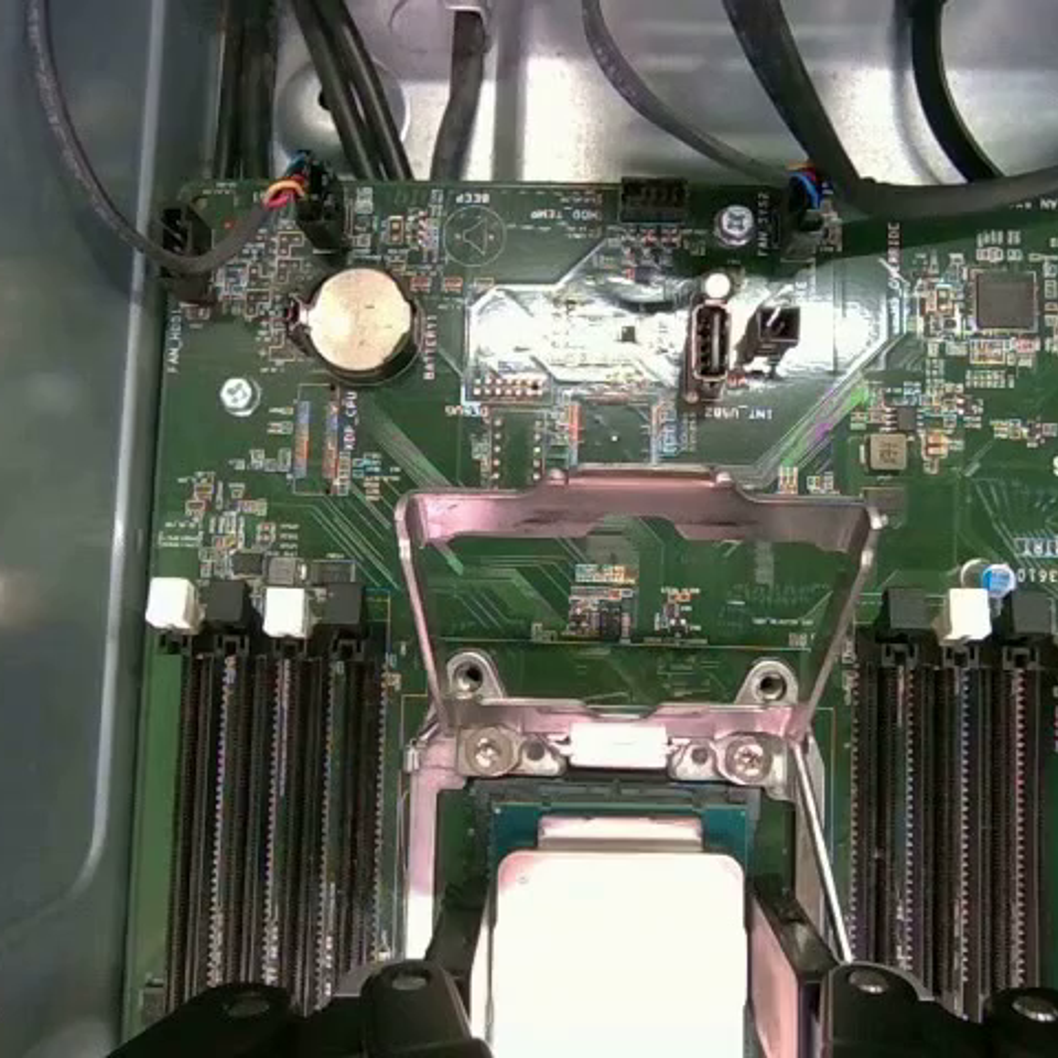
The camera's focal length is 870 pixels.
Can you estimate how wide the chip @ x=1006, y=296 actually is in millimetres?
Answer: 11 millimetres
What depth does the camera see the chip @ x=1006, y=296 at?
[A] 81 millimetres
[B] 165 millimetres
Answer: [B]
